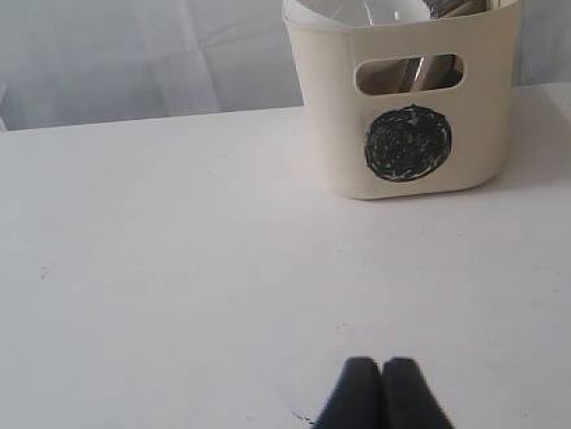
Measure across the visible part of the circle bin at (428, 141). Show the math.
Physical size ≈ 15.8 cm
Opposite edges: (300, 85), (512, 63)
Size in the image = √((512 - 300)² + (85 - 63)²) = 213 px
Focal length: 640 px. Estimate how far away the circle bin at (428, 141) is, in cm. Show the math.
Distance from the camera = focal length · physical size / size in the image = 640 · 15.8 / 213 = 47.5 cm
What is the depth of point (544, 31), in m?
0.739
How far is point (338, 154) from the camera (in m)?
0.501
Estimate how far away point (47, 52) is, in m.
0.755
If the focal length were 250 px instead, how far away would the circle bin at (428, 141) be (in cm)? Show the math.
Distance from the camera = focal length · physical size / size in the image = 250 · 15.8 / 213 = 18.5 cm
